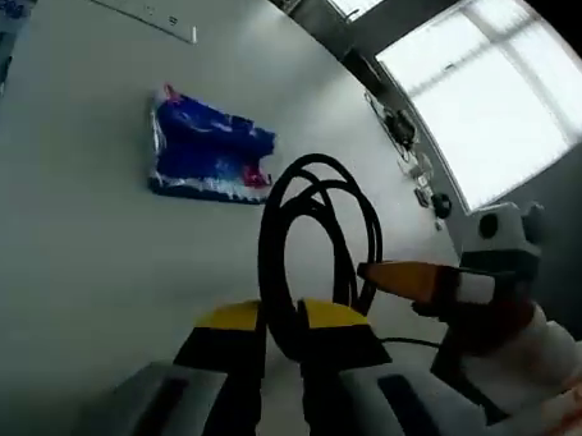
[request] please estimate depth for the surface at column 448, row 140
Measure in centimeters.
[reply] 188.5 cm
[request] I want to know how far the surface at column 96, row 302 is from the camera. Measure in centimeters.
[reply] 11.8 cm
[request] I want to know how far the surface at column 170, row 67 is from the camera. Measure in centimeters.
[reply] 23.7 cm
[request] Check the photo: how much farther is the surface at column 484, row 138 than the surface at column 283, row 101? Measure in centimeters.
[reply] 126.5 cm
